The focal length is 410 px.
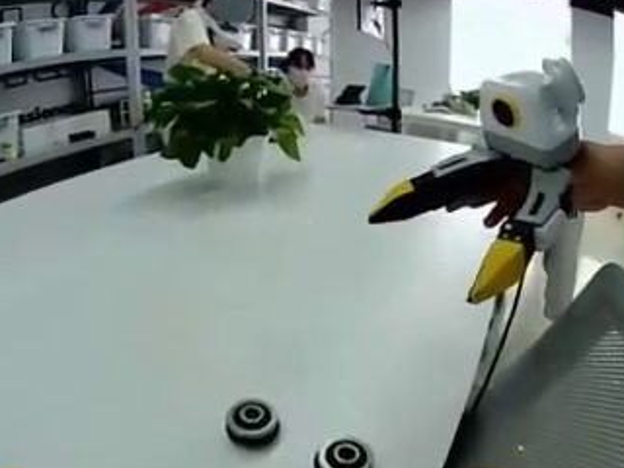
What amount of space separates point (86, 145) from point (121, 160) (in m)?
0.703

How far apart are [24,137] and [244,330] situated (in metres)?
2.400

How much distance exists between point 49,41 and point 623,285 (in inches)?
99.48

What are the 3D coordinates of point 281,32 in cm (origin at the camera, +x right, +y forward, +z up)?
(-24.6, 368.2, 197.5)

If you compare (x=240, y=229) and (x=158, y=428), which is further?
(x=240, y=229)

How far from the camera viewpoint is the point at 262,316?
1.541 feet

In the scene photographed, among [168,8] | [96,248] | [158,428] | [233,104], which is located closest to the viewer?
[158,428]

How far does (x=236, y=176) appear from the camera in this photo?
0.938m

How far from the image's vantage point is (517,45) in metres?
4.515

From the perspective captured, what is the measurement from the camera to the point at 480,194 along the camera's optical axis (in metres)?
0.324

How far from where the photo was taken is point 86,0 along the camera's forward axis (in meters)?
2.339

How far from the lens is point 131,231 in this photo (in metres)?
0.708

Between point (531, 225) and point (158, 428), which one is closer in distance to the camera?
point (531, 225)

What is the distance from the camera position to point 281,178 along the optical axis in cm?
104.6

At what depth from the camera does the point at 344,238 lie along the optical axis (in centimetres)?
69.7

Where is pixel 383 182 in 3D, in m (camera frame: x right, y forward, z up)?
(0.184, 1.056, 0.136)

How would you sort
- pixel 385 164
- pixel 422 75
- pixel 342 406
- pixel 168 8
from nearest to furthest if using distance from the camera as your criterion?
pixel 342 406
pixel 385 164
pixel 168 8
pixel 422 75

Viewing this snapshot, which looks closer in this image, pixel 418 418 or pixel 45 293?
pixel 418 418

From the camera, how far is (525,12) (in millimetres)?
4333

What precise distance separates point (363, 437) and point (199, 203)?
0.661 metres

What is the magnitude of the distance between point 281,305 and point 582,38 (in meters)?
5.738

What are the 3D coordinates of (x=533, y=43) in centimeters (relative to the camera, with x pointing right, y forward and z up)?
(289.1, 441.6, 254.7)

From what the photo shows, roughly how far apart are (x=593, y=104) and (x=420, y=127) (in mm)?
3019
